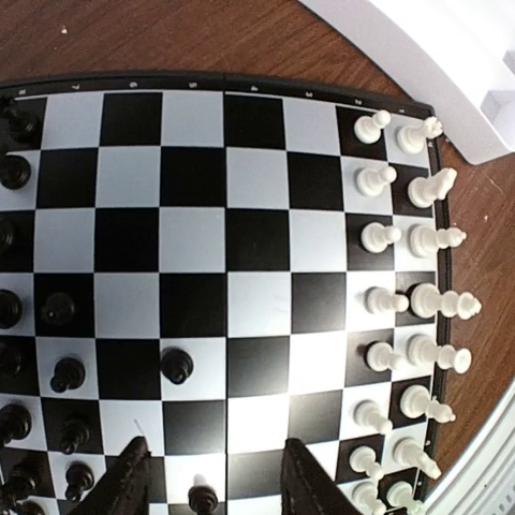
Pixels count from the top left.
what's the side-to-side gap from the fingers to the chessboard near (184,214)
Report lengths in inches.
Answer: Left: 0.6 inches.
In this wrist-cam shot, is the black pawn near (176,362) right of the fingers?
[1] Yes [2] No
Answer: 2
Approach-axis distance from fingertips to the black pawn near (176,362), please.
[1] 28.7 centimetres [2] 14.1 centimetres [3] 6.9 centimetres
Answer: 3
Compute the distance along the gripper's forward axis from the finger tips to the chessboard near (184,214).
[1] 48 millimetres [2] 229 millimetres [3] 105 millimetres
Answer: 3
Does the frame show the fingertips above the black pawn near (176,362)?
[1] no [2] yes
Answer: 1
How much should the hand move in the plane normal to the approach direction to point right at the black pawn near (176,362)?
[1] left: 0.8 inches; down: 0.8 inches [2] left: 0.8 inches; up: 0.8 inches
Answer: 1
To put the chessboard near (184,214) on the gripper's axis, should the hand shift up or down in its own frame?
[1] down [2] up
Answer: 2
